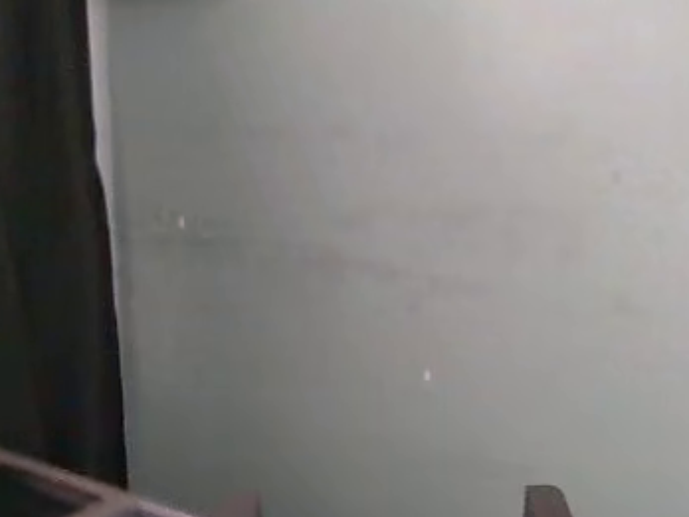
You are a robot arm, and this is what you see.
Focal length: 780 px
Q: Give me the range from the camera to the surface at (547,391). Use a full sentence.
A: In camera coordinates, the surface at (547,391) has a depth of 28.5 in.
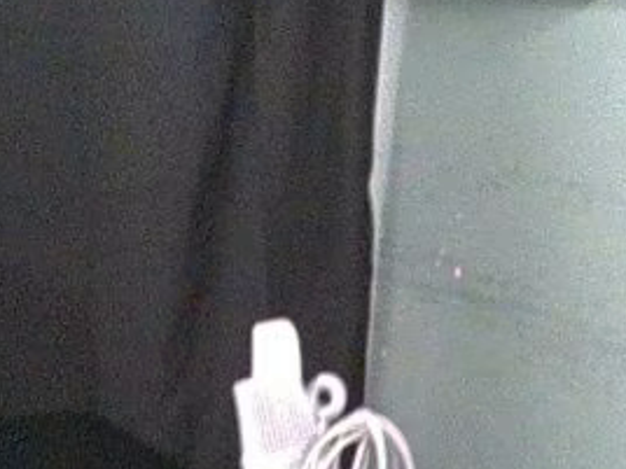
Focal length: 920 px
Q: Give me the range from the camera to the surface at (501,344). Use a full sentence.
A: In camera coordinates, the surface at (501,344) has a depth of 36.5 in.
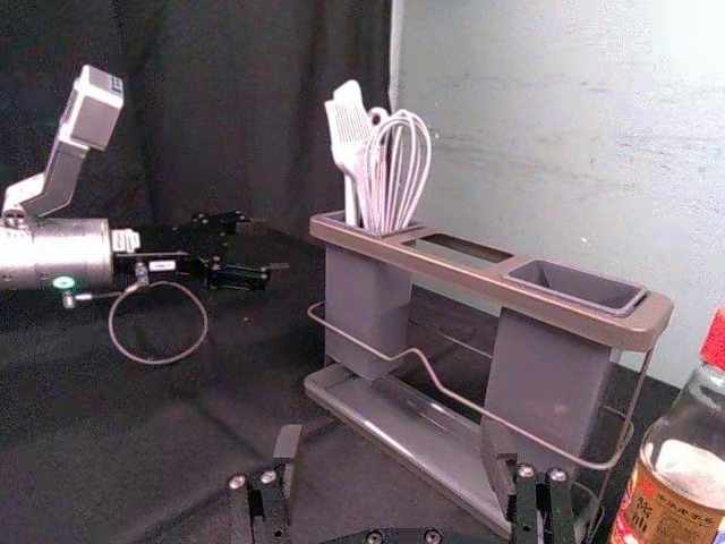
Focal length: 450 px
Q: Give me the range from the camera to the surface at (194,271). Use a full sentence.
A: In camera coordinates, the surface at (194,271) has a depth of 15.9 in.
